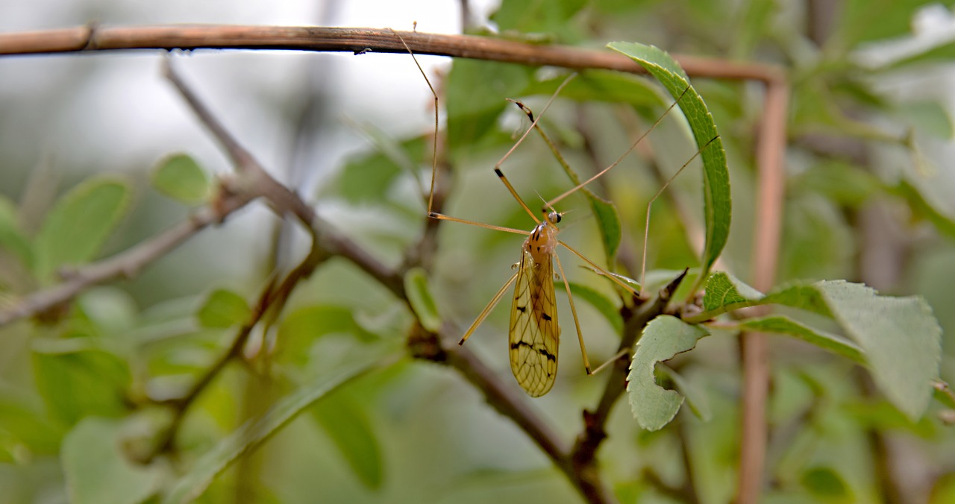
For the out-of-focus leaf @ (873, 330) versus the pale green leaf @ (703, 142), the deeper object is the pale green leaf.
The distance between the camera and point (529, 299) comes out to 198 mm.
In this image, the depth of point (545, 332) is roughly 191 mm.
In the depth comparison of point (198, 192) and point (879, 336), the closer one is point (879, 336).
